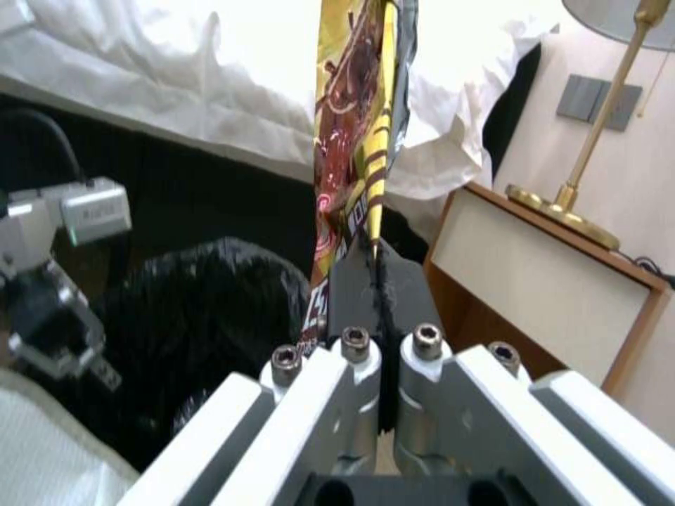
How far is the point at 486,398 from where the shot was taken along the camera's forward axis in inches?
2.70

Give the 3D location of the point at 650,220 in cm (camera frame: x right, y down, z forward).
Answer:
(78.0, -6.7, 85.4)

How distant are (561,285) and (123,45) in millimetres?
725

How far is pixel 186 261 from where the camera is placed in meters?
0.277

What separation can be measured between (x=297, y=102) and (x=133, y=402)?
36.6cm

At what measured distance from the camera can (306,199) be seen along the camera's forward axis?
69.2 cm

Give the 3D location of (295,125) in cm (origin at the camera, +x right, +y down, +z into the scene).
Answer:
(-6.8, -15.1, 52.5)

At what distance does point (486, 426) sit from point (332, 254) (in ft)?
0.304

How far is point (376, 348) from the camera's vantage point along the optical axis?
93mm

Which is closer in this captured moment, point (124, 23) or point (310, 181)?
point (124, 23)

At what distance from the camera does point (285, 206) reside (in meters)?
0.677

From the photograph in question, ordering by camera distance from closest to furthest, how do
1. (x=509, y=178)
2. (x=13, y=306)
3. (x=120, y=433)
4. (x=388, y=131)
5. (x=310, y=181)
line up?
1. (x=388, y=131)
2. (x=13, y=306)
3. (x=120, y=433)
4. (x=310, y=181)
5. (x=509, y=178)

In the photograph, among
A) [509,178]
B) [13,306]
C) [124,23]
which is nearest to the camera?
[13,306]

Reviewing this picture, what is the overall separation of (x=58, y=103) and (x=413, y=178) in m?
0.577

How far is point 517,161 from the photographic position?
1075 millimetres

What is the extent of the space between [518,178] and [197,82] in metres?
0.974

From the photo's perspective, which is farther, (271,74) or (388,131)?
(271,74)

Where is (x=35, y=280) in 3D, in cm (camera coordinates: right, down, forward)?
(-20.5, 1.2, 22.8)

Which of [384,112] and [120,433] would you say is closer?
[384,112]

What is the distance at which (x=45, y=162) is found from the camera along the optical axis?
1.407 ft

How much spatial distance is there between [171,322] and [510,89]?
3.635 ft

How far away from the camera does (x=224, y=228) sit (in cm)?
63.1

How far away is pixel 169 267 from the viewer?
275mm
